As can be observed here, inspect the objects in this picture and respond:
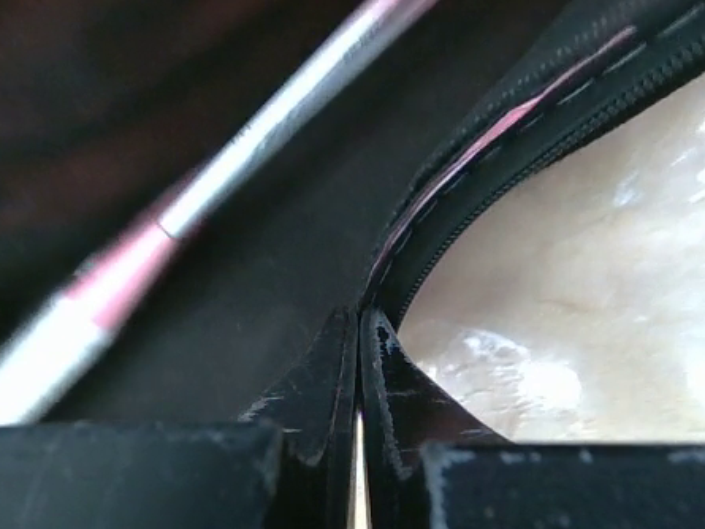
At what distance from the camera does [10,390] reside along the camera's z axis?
0.761ft

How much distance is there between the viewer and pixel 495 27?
213 millimetres

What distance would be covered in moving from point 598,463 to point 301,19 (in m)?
0.213

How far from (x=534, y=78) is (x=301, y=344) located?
0.476 feet

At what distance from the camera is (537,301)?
0.239m

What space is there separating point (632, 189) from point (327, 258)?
0.115 metres

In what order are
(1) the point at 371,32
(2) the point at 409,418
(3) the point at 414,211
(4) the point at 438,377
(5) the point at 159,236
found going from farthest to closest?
(4) the point at 438,377 → (5) the point at 159,236 → (1) the point at 371,32 → (3) the point at 414,211 → (2) the point at 409,418

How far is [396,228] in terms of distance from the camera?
5.49 inches

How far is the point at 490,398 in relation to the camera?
250 millimetres

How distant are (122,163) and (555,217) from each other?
16.3cm

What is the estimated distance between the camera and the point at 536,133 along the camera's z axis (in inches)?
5.32

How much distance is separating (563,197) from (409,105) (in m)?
0.067

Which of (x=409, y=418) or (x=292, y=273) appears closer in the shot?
(x=409, y=418)

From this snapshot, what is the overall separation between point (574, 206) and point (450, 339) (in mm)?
72

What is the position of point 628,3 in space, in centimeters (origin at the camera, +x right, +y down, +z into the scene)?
(5.7, -5.4, 12.6)

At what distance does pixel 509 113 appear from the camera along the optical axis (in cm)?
13.5

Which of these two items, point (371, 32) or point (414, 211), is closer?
point (414, 211)

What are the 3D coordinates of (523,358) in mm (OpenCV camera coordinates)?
(67, 37, 244)

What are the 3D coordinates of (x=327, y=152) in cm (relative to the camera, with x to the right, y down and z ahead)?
(-0.9, -4.1, 22.9)

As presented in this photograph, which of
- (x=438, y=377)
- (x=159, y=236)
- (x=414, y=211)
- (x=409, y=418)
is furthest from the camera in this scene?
(x=438, y=377)

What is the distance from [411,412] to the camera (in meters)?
0.085

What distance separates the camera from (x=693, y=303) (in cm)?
21.8
